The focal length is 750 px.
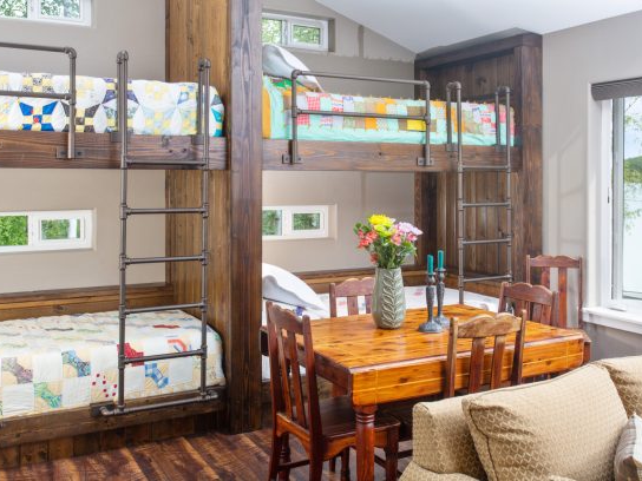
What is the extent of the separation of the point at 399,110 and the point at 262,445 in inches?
84.0

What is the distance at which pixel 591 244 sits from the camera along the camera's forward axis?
4879mm

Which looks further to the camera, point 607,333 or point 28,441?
point 607,333

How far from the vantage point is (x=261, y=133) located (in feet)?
13.6

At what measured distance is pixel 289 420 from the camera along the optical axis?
121 inches

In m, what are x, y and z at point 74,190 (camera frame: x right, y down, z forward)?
(-1.59, -0.32, 4.84)

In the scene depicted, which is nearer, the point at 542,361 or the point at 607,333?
the point at 542,361

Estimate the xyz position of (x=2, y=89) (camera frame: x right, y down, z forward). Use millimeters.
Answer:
(-1512, -721, 3556)

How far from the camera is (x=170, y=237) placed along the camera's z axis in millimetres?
5095

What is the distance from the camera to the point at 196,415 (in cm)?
419

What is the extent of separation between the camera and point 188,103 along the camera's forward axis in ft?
13.3

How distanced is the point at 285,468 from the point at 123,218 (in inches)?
58.1

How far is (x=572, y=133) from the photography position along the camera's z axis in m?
4.96

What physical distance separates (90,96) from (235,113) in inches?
29.8

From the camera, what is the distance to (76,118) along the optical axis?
148 inches

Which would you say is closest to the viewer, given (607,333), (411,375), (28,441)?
(411,375)

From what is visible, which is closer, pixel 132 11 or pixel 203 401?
pixel 203 401

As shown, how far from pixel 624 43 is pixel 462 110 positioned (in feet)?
3.46

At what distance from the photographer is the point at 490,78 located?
553 centimetres

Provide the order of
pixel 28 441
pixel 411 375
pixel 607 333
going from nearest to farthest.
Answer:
1. pixel 411 375
2. pixel 28 441
3. pixel 607 333

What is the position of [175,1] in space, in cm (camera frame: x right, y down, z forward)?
(-97, -159, 497)

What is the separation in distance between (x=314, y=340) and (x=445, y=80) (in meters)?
3.44

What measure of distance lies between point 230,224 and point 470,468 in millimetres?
2398
